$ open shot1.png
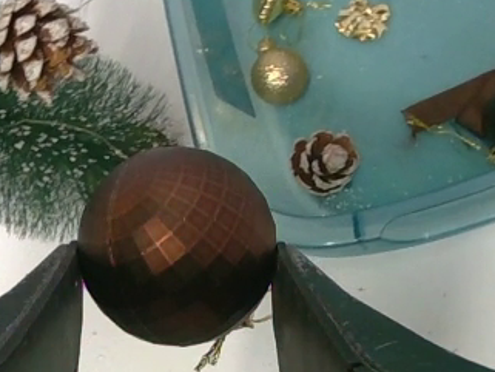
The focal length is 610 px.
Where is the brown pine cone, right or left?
right
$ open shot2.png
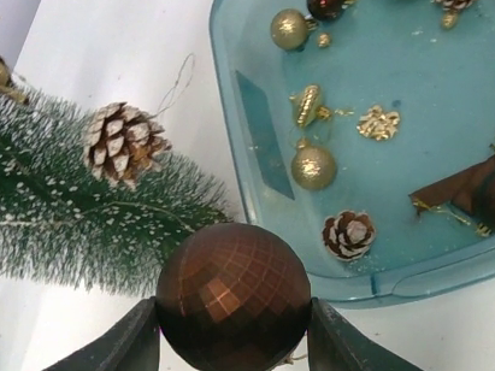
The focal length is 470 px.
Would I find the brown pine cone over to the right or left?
right
